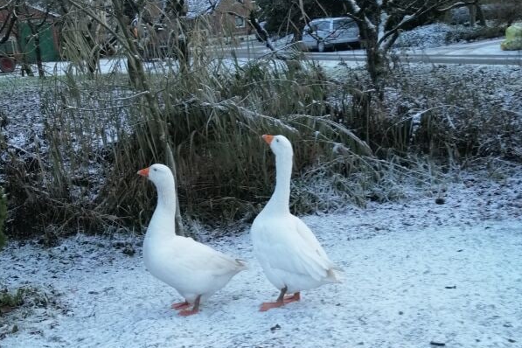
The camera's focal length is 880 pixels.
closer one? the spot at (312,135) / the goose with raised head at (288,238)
the goose with raised head at (288,238)
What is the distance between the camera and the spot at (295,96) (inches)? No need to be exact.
241 in
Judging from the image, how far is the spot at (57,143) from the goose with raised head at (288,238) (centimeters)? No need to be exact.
180 cm
